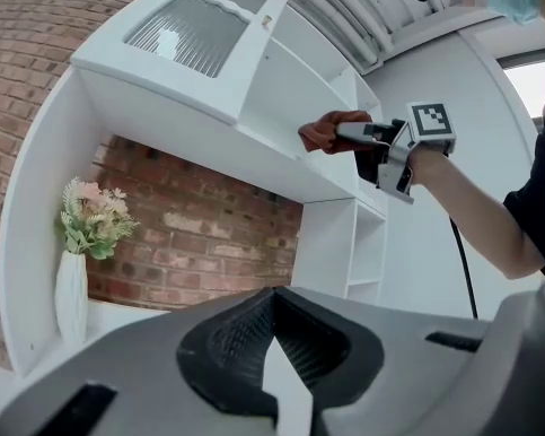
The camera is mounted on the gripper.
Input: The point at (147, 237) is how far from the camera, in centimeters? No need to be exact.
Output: It's 44 cm away.
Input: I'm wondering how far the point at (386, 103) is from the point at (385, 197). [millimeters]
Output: Looks like 995 mm.
